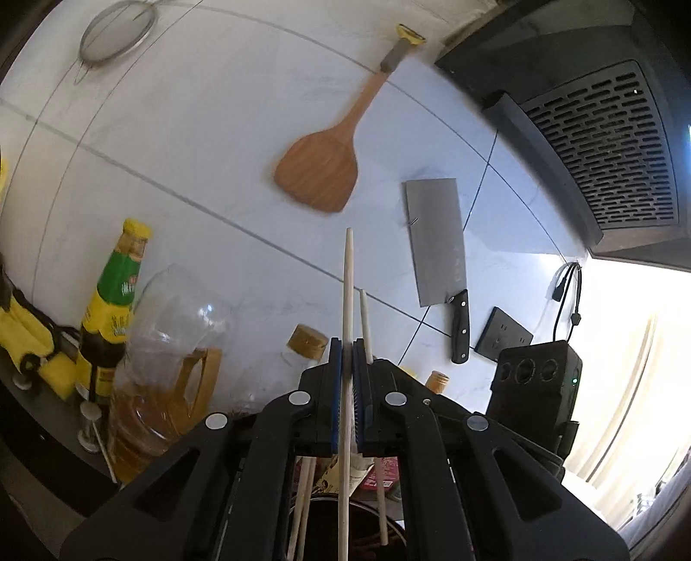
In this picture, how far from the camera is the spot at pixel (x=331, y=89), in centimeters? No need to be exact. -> 30
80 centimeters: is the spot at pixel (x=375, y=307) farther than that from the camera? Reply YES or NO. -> NO.
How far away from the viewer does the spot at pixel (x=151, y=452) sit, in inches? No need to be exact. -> 6
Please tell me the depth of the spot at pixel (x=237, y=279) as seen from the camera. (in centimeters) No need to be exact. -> 30
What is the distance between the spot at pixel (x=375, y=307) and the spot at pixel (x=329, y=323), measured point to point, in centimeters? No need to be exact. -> 7
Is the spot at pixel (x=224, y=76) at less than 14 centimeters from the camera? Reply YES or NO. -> NO.
